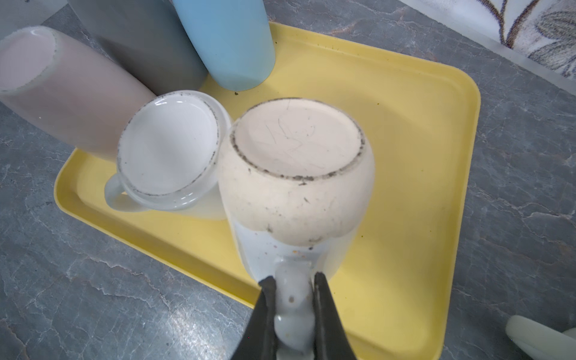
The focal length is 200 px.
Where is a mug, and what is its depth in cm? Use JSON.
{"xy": [171, 138], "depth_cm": 13.4}
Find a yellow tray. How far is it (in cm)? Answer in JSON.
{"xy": [411, 99], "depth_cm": 21.8}
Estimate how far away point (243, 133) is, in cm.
10.0
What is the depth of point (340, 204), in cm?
8.7
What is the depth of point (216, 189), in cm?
13.4
